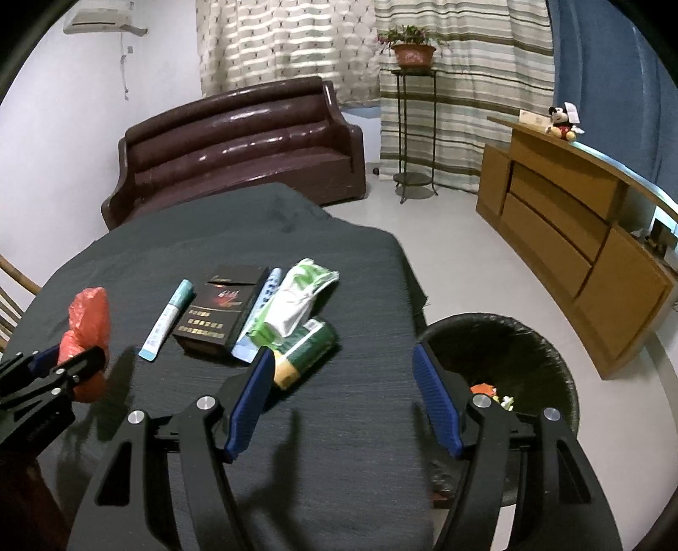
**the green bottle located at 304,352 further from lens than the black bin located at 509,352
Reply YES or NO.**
NO

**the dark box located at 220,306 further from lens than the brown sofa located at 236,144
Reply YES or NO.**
NO

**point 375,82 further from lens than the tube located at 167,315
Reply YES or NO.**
YES

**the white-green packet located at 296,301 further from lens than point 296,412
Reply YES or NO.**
YES

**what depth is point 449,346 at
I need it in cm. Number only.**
32.1

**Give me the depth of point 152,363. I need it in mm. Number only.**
171

